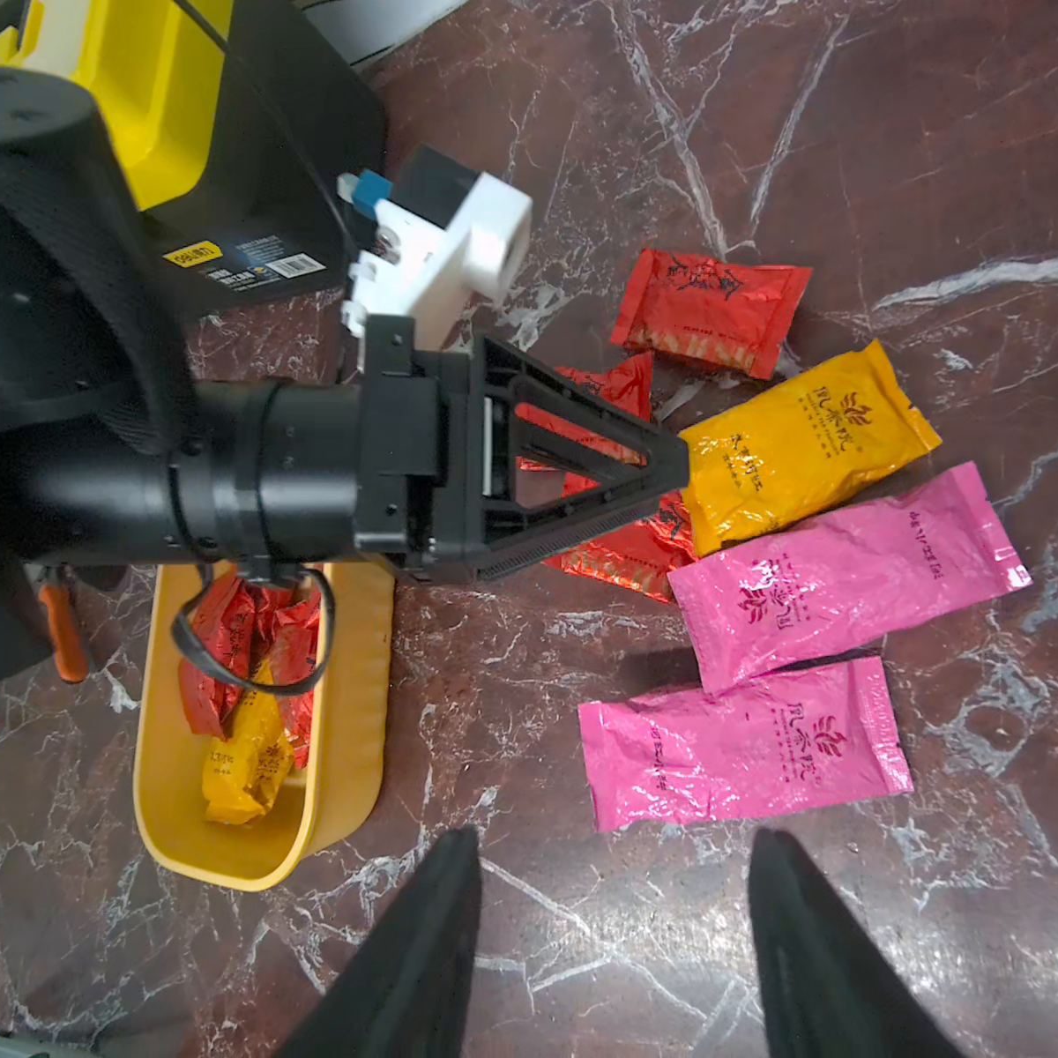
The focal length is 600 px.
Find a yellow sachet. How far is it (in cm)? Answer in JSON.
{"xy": [786, 453], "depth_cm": 27.0}
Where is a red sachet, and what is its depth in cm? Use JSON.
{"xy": [704, 310], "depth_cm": 30.6}
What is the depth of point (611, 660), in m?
0.328
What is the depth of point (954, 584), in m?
0.242
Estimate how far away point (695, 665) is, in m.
0.308
